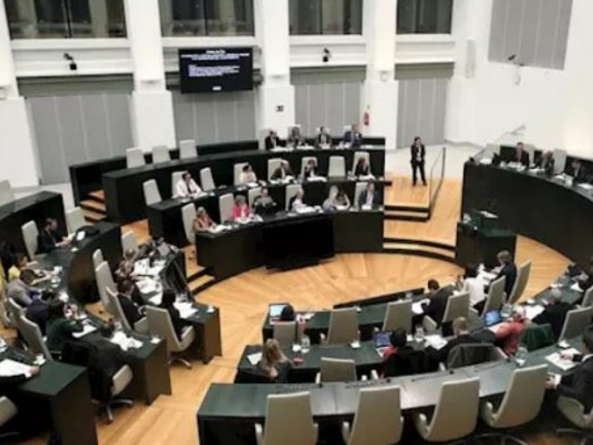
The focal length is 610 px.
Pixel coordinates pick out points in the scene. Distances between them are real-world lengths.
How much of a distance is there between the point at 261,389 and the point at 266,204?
6880 millimetres

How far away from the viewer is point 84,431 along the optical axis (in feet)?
20.6

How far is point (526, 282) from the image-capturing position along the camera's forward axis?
32.6 ft

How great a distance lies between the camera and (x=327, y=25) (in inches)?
761

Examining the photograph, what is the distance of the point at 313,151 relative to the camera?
1532cm

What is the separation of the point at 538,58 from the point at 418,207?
715cm

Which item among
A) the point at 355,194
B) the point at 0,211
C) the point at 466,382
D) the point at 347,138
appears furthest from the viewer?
the point at 347,138

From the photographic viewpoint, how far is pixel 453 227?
13.8m

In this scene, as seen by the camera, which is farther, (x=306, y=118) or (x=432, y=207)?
(x=306, y=118)

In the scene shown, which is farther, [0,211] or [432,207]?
[432,207]

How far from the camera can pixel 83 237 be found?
10909 mm

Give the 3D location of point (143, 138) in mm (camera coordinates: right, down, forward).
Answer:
(-4119, -2281, 16876)

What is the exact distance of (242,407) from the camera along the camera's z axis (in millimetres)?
5559

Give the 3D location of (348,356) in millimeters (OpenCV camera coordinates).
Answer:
(591, 1509, 6862)

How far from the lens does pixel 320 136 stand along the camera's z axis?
51.9 feet

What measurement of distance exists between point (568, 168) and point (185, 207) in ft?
27.1

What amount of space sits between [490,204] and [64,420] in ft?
34.0

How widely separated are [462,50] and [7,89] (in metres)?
13.9

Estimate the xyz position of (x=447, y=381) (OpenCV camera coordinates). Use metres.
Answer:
(1.45, 1.53, 5.80)

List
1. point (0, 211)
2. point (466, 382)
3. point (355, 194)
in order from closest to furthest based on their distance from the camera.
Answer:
point (466, 382)
point (0, 211)
point (355, 194)

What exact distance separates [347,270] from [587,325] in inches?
225

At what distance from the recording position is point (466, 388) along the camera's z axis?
211 inches

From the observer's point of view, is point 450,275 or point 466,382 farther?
point 450,275
